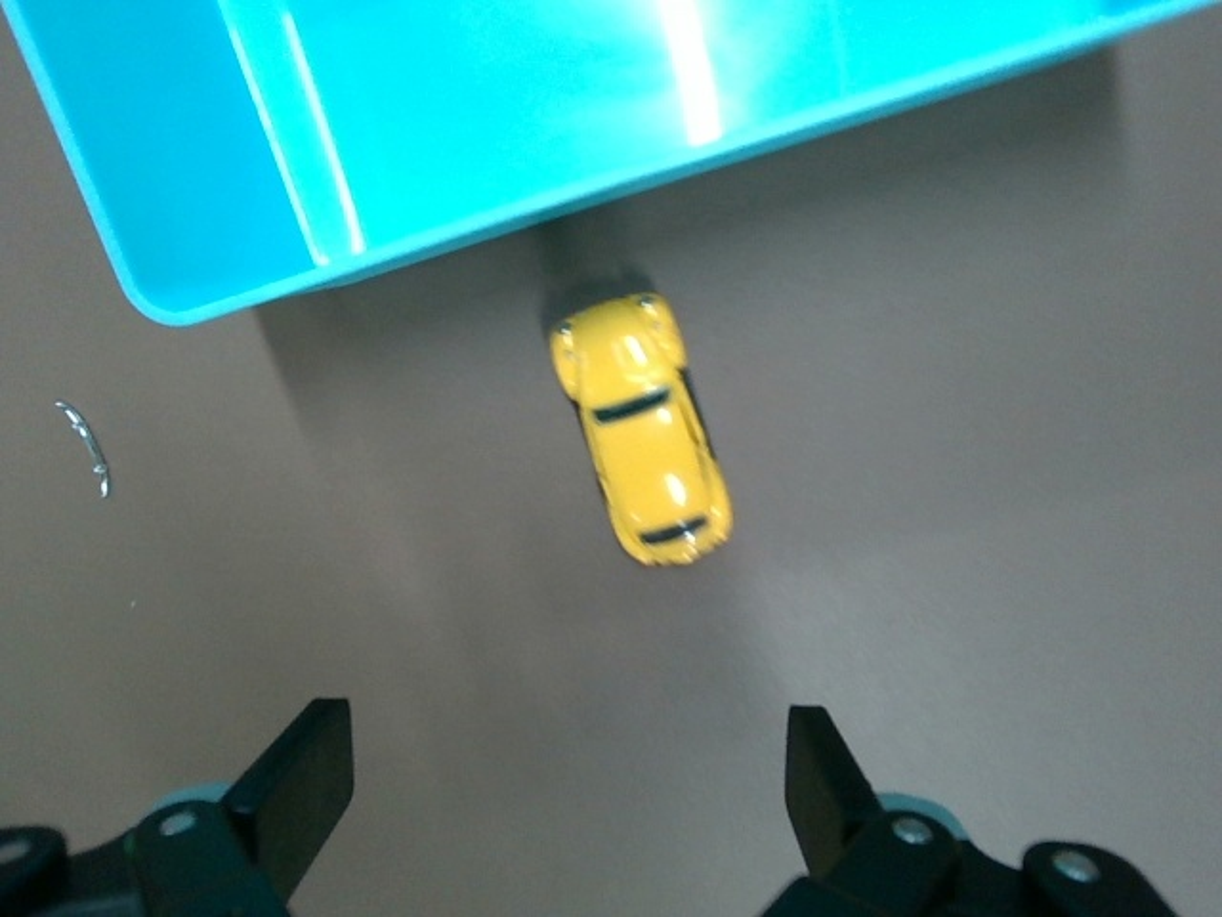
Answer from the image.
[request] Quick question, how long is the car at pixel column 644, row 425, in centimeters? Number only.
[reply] 10.1
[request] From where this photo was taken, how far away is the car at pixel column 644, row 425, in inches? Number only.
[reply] 10.1
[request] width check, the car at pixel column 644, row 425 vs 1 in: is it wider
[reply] yep
